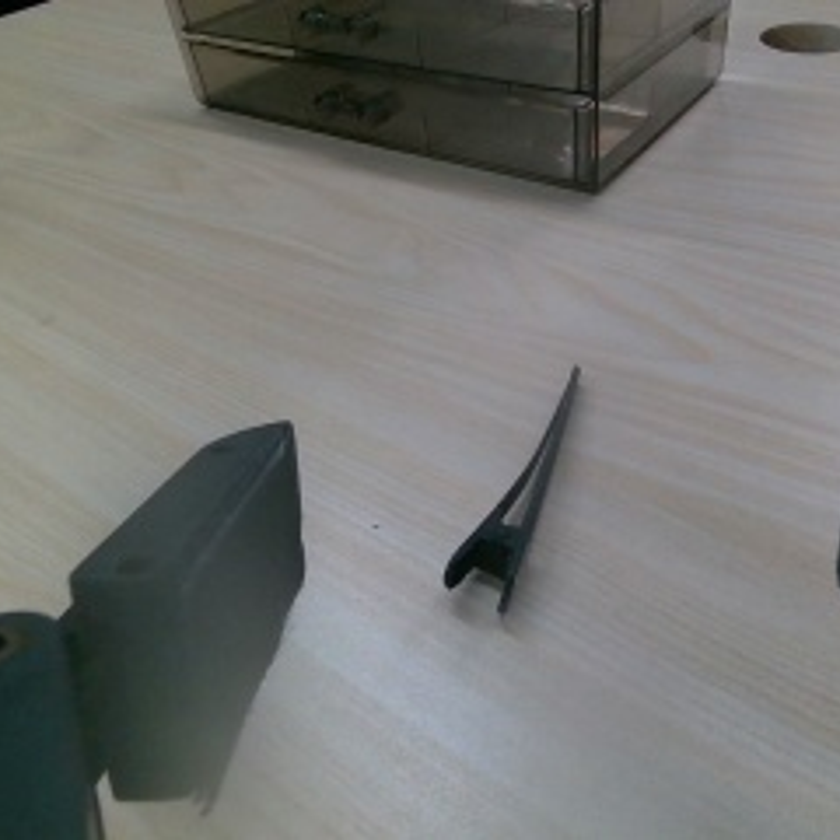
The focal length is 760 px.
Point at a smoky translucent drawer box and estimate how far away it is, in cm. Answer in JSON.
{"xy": [561, 138], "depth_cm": 28.5}
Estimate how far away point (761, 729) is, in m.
0.145
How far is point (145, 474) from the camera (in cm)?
20.6
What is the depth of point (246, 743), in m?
0.150
